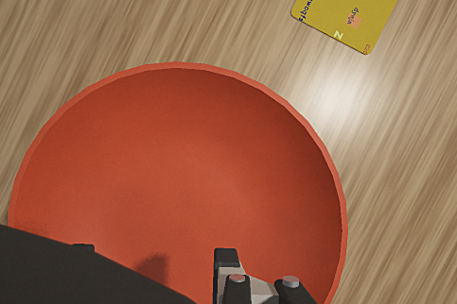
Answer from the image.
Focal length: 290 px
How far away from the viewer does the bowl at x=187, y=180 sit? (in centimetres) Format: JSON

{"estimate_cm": 17.3}

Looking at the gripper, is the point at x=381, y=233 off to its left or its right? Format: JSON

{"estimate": "right"}

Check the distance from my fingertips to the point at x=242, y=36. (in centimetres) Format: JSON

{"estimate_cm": 14.2}

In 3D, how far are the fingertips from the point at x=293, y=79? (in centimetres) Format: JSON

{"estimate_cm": 13.5}

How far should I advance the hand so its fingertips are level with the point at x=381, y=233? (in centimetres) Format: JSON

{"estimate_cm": 6.6}

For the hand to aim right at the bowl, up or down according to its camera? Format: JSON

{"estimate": "up"}

